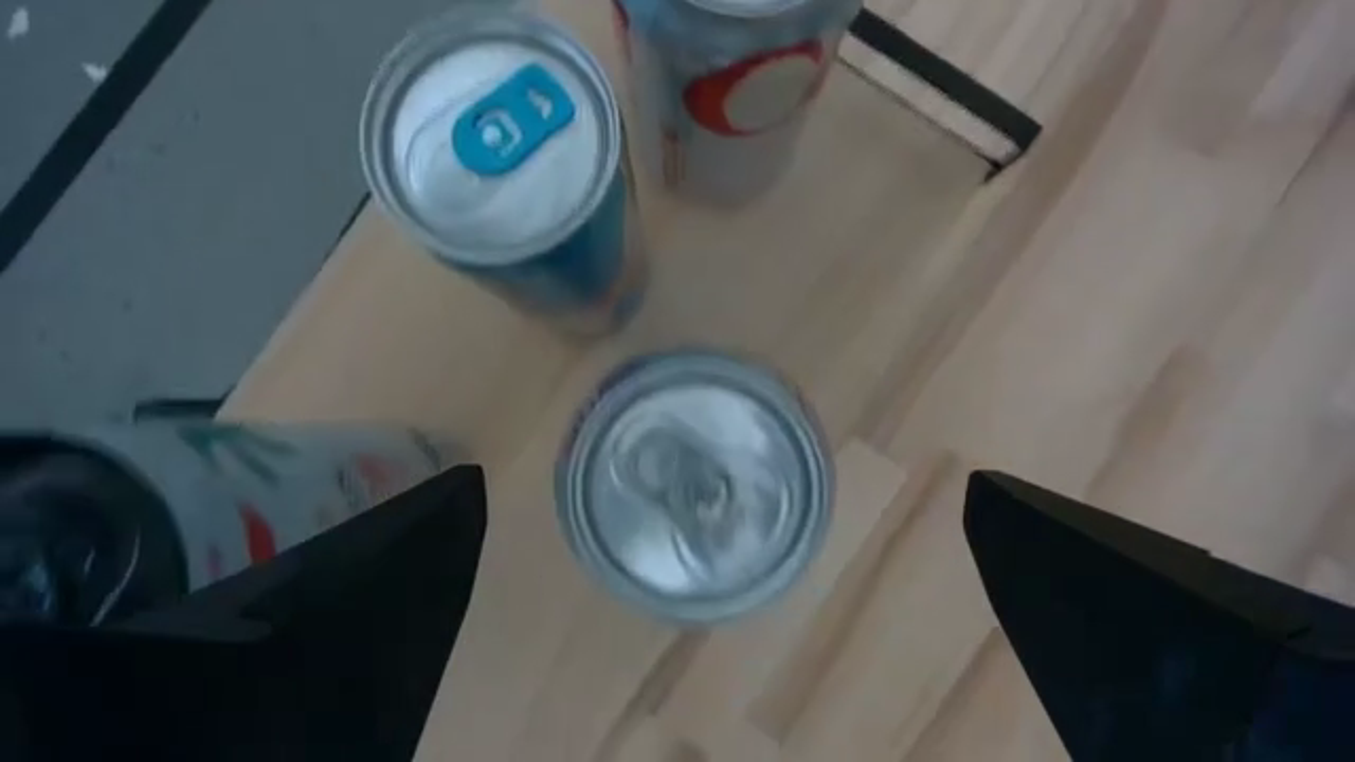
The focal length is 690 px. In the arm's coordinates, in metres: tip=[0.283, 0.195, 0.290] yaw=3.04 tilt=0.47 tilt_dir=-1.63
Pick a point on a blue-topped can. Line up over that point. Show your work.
Blue-topped can: at (492, 136)
Where the gripper would land: (735, 499)
Error right in the image ≈ -0.048 m
Error up in the image ≈ 0.072 m
Image right, in the arm's axes = (cos(yaw), sin(yaw)) = (cos(3.04), sin(3.04)) = (-0.995, 0.101)
Image up, in the arm's axes = (-sin(yaw), cos(yaw)) = (-0.101, -0.995)
Move = error right · image right + error up · image up = -0.048 · (-0.995, 0.101) + 0.072 · (-0.101, -0.995) = (0.040, -0.076) m
Goal = tip + move = (0.283, 0.195) + (0.040, -0.076) = (0.323, 0.119) m
Length of the move = √(0.040² + (-0.076)²) = 0.086 m
Lined up to begin with (within 0.02 m)? 0.086 ≥ 0.02, so no
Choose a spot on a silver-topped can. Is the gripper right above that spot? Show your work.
Silver-topped can: at (693, 481)
Where the gripper would land: (735, 499)
Error right in the image ≈ -0.008 m
Error up in the image ≈ 0.004 m
Image right, in the arm's axes = (cos(yaw), sin(yaw)) = (cos(3.04), sin(3.04)) = (-0.995, 0.101)
Image up, in the arm's axes = (-sin(yaw), cos(yaw)) = (-0.101, -0.995)
Move = error right · image right + error up · image up = -0.008 · (-0.995, 0.101) + 0.004 · (-0.101, -0.995) = (0.008, -0.005) m
Goal = tip + move = (0.283, 0.195) + (0.008, -0.005) = (0.291, 0.190) m
Length of the move = √(0.008² + (-0.005)²) = 0.009 m
Lined up (within 0.02 m)? 0.009 < 0.02, so yes
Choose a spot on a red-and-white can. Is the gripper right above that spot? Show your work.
Red-and-white can: at (731, 85)
Where the gripper would land: (735, 499)
Error right in the image ≈ 0.001 m
Error up in the image ≈ 0.101 m
Image right, in the arm's axes = (cos(yaw), sin(yaw)) = (cos(3.04), sin(3.04)) = (-0.995, 0.101)
Image up, in the arm's axes = (-sin(yaw), cos(yaw)) = (-0.101, -0.995)
Move = error right · image right + error up · image up = 0.001 · (-0.995, 0.101) + 0.101 · (-0.101, -0.995) = (-0.011, -0.100) m
Goal = tip + move = (0.283, 0.195) + (-0.011, -0.100) = (0.272, 0.095) m
Length of the move = √((-0.011)² + (-0.100)²) = 0.101 m
Lined up (within 0.02 m)? 0.101 ≥ 0.02, so no
